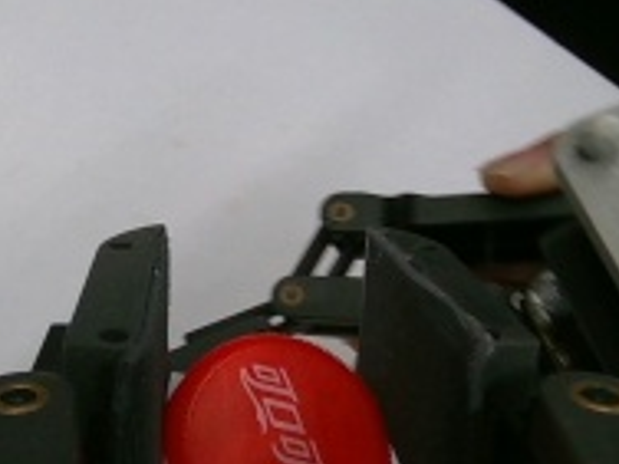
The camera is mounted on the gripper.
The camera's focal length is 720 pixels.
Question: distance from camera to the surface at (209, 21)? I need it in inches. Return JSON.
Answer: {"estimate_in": 15.4}

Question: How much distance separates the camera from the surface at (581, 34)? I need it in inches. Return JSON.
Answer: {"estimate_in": 21.5}

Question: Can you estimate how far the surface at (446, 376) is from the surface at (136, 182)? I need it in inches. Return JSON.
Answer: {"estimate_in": 10.2}

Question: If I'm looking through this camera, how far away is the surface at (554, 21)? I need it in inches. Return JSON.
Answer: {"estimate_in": 21.3}

